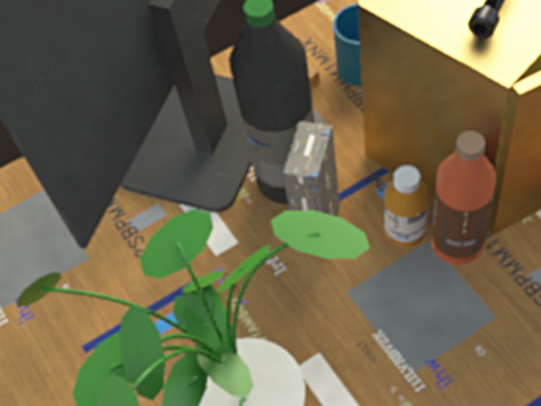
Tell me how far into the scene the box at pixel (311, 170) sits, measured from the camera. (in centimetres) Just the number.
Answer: 98.2
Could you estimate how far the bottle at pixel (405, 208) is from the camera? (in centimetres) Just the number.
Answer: 103.8
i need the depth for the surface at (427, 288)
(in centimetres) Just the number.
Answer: 107.4
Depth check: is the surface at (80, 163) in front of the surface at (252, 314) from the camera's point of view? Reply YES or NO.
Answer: YES.
